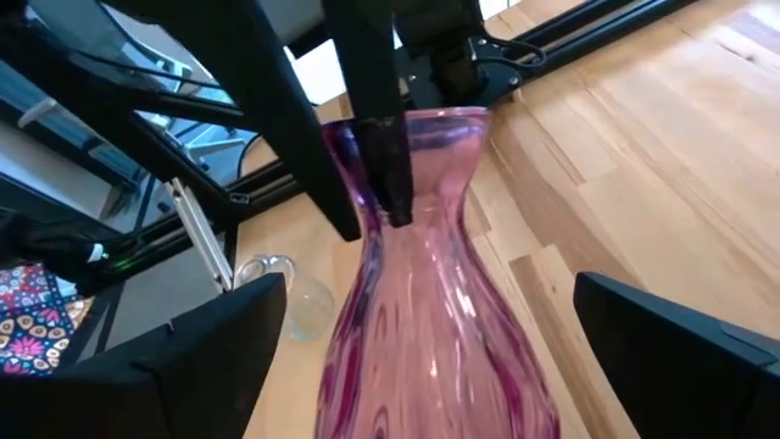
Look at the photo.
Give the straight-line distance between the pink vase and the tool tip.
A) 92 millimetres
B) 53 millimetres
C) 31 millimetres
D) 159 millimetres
C
